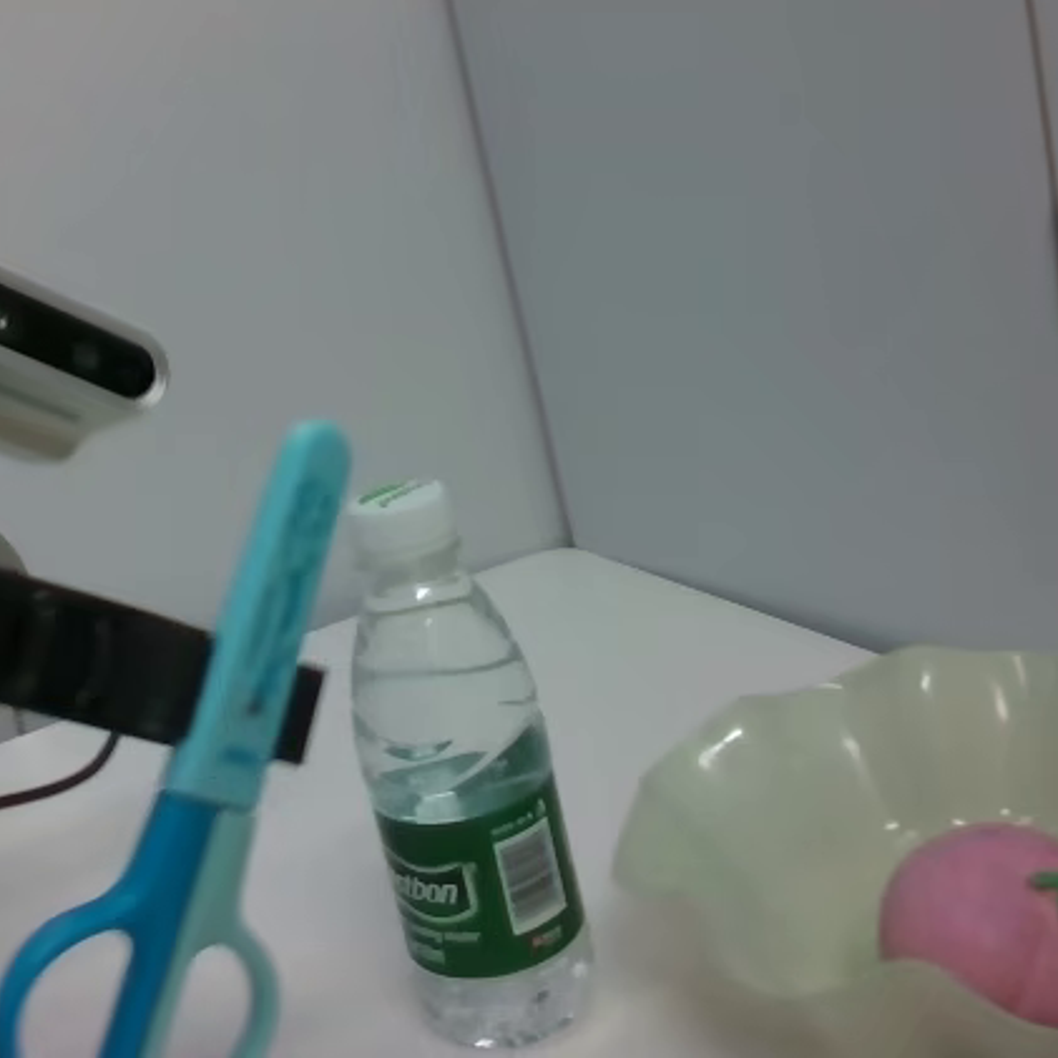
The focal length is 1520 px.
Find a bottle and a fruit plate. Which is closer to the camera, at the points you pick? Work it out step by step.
Bottle: at (453, 742), depth ≈ 46.1 cm
Fruit plate: at (770, 830), depth ≈ 52.7 cm
Depths: 46.1 < 52.7
Answer: bottle
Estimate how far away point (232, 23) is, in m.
0.861
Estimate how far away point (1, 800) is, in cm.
76.6
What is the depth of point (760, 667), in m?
0.724
